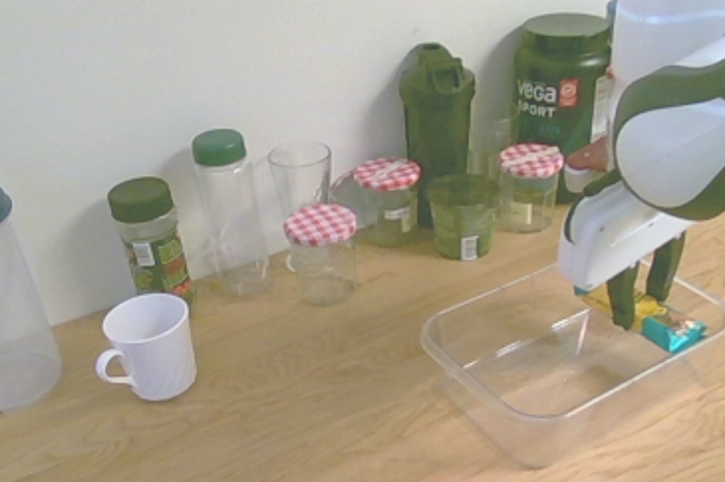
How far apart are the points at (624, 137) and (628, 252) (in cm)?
18.6
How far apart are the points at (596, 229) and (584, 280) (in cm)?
4.9
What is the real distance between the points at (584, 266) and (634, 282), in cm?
9.4
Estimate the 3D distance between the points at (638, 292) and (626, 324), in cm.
4.4
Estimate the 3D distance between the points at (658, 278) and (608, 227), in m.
0.152
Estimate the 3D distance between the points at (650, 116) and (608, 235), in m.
0.169
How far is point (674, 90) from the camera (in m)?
0.458
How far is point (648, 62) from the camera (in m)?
0.553
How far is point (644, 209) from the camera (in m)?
0.641
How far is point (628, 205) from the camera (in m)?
0.625
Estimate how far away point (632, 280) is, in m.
0.704
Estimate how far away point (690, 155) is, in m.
0.460
